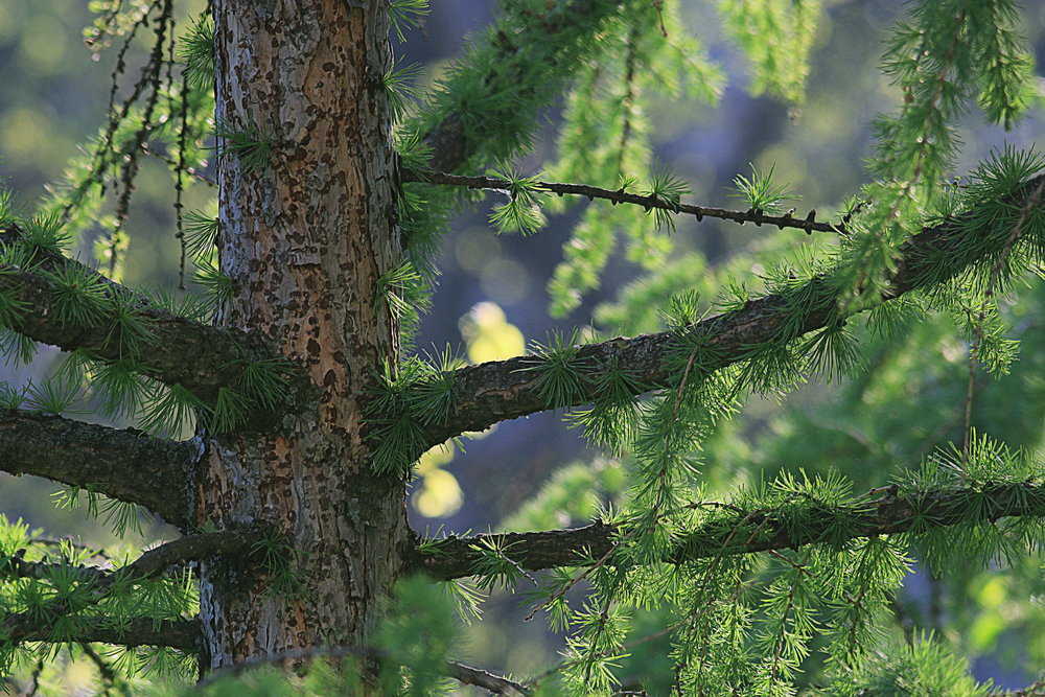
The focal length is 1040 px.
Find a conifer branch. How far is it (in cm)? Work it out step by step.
Position in the image: (628, 198)
Edges: (402, 172), (844, 229)
Span in the image = √((844 − 402)² + (229 − 172)²) = 446 px
Actual span ≈ 31.0 cm
Depth = focal length × actual span / span in the image = 1040 × 31.0 / 446 = 72.3 cm
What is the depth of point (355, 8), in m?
0.736
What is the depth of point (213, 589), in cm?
70.8
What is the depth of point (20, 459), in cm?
66.1
